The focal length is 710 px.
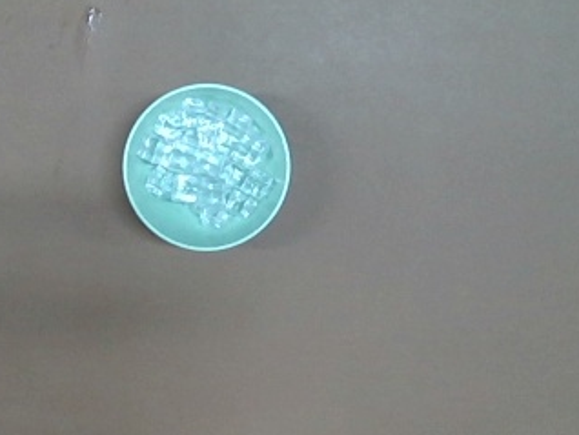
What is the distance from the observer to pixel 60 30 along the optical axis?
0.587 metres

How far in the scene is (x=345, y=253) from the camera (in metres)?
0.645

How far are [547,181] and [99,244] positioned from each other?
398mm

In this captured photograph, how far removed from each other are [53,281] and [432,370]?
359mm

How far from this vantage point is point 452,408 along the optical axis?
0.681 meters

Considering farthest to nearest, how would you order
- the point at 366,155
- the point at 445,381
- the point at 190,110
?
the point at 445,381, the point at 366,155, the point at 190,110

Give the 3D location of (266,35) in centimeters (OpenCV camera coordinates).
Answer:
(-2.1, -15.4, 60.6)

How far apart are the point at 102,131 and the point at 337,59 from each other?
0.211m

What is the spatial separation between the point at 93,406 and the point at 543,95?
488 mm

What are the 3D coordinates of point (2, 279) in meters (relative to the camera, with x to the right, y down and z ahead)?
(-0.263, 0.057, 0.616)

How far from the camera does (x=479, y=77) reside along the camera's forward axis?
631mm

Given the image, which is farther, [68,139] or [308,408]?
[308,408]

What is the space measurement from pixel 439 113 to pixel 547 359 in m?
0.249

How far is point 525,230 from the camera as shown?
0.658 m

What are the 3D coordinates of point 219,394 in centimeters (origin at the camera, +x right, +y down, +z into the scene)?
(-6.7, 16.6, 65.6)

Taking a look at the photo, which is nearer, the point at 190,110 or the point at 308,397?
the point at 190,110

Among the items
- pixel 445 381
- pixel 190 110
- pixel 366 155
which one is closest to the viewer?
pixel 190 110

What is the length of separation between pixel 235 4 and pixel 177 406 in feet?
1.205

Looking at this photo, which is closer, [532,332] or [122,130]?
[122,130]

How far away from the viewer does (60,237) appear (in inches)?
24.22

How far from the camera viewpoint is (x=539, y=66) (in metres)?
0.635

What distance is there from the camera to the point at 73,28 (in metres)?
0.588

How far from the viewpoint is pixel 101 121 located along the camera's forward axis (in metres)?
0.603
